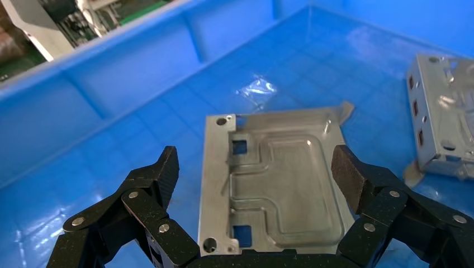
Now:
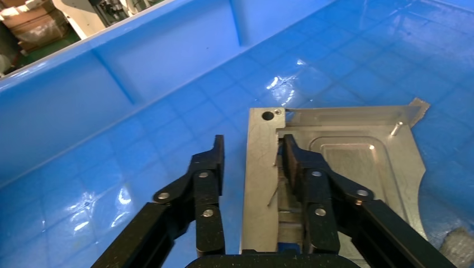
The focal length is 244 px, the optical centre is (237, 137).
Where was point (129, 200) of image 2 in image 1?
hidden
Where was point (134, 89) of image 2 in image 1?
[103, 105]
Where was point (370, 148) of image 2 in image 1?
[308, 143]
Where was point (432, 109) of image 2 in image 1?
[357, 109]
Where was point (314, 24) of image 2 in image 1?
[265, 40]
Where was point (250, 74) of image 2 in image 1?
[209, 87]
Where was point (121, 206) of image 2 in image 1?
hidden
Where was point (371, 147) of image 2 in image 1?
[308, 142]
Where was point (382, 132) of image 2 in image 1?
[317, 130]
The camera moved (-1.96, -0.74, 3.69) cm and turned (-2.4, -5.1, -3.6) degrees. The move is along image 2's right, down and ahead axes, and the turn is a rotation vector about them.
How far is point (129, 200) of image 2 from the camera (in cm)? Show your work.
Match in image 1: hidden, so can't triangulate
Estimated depth: about 22.7 cm
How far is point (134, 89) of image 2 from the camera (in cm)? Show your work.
Match in image 1: (103, 105)
Lens distortion: small
Corrected for the turn = (103, 105) rotated by (2.4, 5.1, 3.6) degrees = (132, 89)
Shift in x = 132 - 134 = -2 px, too small to triangulate
Estimated depth: about 27.7 cm
